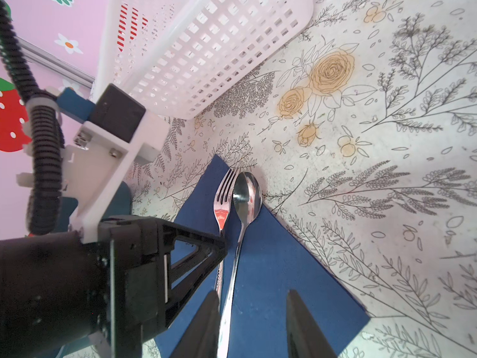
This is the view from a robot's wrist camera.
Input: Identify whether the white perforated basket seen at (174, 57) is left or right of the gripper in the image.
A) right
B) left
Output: B) left
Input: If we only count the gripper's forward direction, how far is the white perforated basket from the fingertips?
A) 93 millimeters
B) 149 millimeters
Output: B) 149 millimeters
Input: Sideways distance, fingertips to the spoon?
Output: 4 millimeters to the left
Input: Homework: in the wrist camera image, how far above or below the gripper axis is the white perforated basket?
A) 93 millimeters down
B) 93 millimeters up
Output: B) 93 millimeters up
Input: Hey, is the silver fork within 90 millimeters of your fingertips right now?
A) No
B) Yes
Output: A) No
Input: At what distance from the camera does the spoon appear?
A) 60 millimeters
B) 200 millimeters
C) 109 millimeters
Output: B) 200 millimeters
